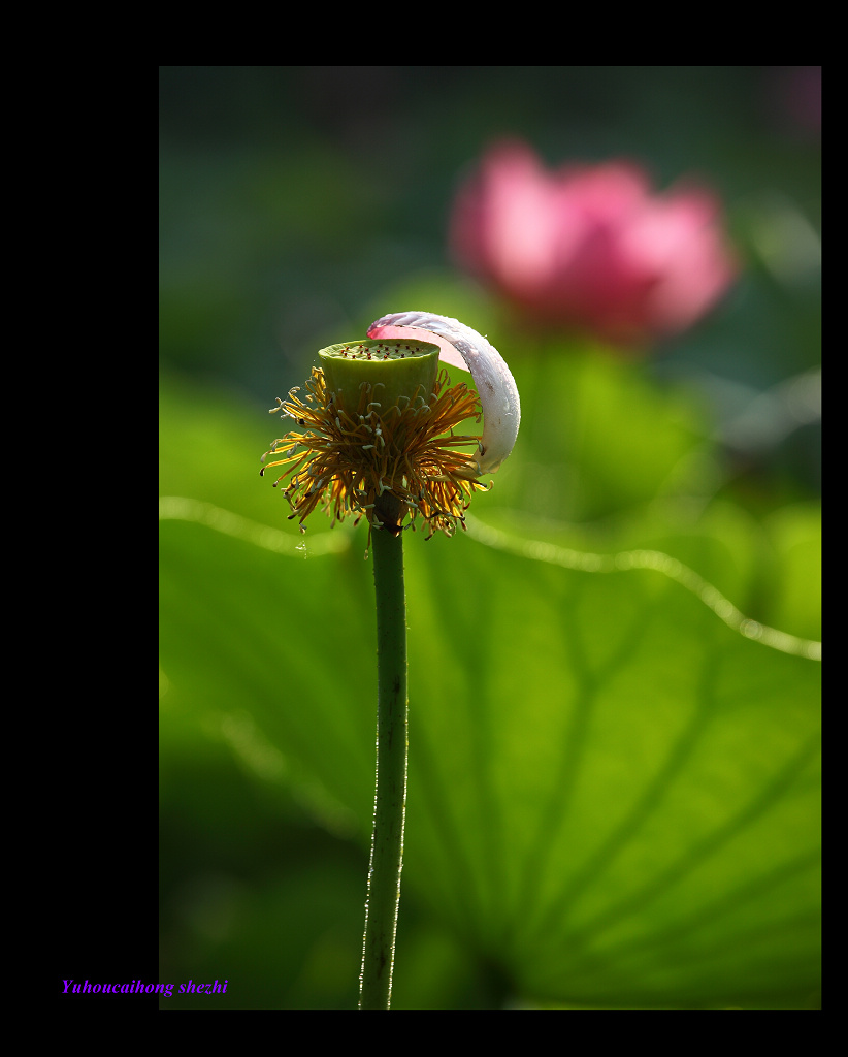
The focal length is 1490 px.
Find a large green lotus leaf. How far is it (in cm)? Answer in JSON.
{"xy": [531, 749], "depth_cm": 62.0}
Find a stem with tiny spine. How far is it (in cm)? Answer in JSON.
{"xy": [389, 767], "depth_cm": 46.2}
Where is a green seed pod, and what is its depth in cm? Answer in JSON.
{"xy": [380, 371], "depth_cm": 45.1}
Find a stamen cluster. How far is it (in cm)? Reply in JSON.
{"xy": [381, 456], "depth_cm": 46.3}
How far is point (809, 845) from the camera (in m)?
0.610
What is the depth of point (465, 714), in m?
0.629
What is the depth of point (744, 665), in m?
0.589
